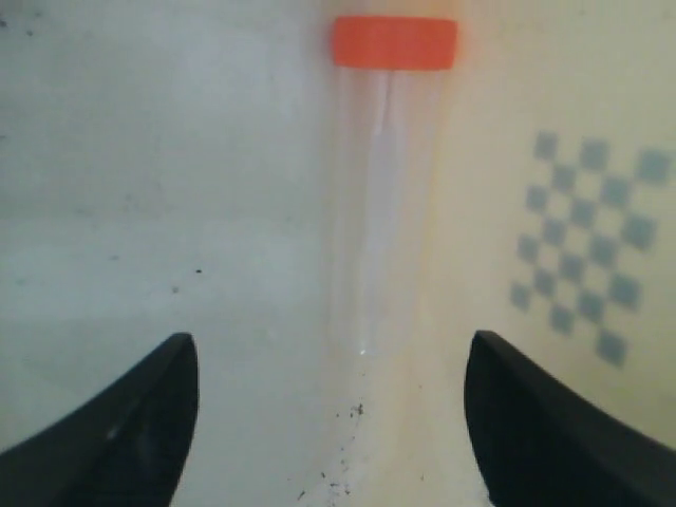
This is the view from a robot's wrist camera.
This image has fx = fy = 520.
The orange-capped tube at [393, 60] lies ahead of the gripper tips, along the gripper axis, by 4.6 cm.
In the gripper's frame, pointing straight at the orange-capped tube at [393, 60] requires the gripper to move up.
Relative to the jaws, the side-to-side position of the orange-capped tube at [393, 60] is 1.6 cm to the right.
